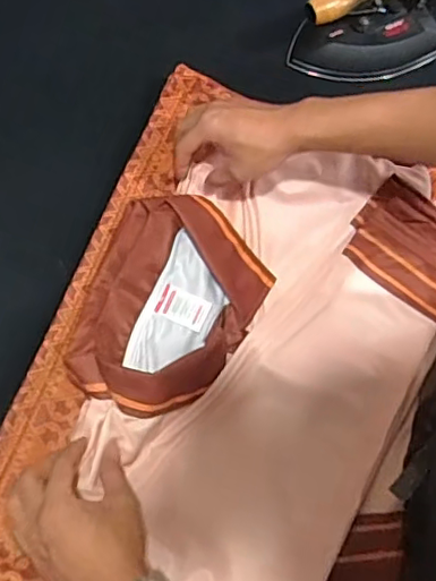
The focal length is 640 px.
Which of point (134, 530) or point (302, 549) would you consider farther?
point (302, 549)

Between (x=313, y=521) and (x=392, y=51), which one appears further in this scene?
(x=392, y=51)

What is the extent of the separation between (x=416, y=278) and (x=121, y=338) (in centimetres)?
31.3

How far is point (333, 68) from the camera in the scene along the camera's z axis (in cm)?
75.6

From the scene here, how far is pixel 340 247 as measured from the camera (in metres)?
0.699

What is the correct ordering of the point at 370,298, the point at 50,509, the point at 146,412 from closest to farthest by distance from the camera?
1. the point at 50,509
2. the point at 146,412
3. the point at 370,298

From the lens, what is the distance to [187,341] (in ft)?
2.068

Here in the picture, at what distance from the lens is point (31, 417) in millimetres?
657

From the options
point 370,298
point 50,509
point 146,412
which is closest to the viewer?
point 50,509

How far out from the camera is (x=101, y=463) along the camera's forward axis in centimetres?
61.4

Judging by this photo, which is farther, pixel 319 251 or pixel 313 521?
pixel 319 251

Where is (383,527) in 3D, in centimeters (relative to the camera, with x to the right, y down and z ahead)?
(15.2, 21.2, 62.2)

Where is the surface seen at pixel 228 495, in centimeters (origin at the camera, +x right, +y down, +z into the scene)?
(1.1, 19.0, 64.6)

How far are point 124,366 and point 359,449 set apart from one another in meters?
0.239

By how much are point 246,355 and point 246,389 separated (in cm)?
3.3

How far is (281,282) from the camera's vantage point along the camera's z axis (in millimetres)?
688

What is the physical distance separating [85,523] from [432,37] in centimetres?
64.7

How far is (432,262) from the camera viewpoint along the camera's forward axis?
685 millimetres

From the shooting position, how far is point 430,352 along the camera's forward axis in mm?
663

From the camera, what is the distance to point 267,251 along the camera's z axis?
0.694 meters

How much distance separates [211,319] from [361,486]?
8.24 inches

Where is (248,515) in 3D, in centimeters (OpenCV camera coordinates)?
(3.0, 20.7, 64.3)

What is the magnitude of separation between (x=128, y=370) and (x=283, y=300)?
0.179m
